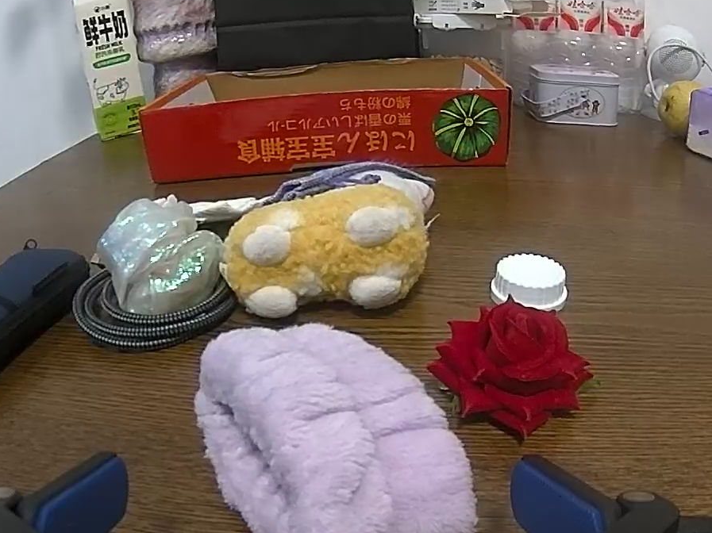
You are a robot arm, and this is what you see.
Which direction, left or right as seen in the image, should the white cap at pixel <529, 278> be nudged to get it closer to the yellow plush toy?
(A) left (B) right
A
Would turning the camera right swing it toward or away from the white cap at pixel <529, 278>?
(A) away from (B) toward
B
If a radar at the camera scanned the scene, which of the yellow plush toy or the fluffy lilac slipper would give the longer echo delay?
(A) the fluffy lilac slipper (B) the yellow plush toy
B
